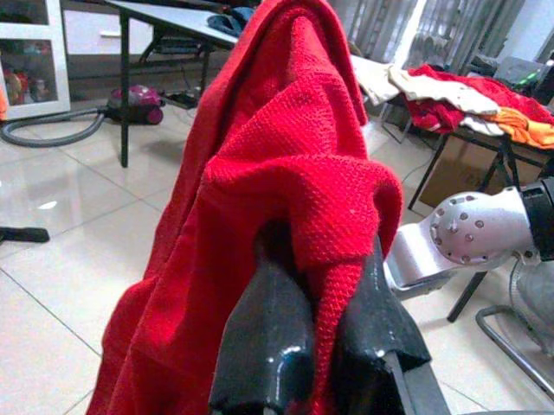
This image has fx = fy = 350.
1. Can you tell how far the surface at (418, 122) is from the camera? No need to be exact. Say it as you would aloud.
One hundred four centimetres
2. What depth would a depth sensor at the camera report for the surface at (477, 118)? No need to be exact. Say it as you would aloud.
One hundred centimetres
3. Estimate the distance from the camera to the surface at (81, 228). No need to be exact. Say it as you would aloud.
One hundred nineteen centimetres
4. Depth to the surface at (155, 344), please. No need to be exact. Say it as you would aloud.
Eleven centimetres
5. Looking at this photo, what's the depth of the surface at (351, 290)? No need to be exact. Say it as you would aloud.
Six centimetres
6. Find the distance between the surface at (484, 266) and the camera. No need to be exact. Say it as you would aloud.
Twenty-nine centimetres
7. How far off is the surface at (484, 266) from the surface at (477, 118)? No need to be exact. Say it as you would aloud.
Eighty-seven centimetres
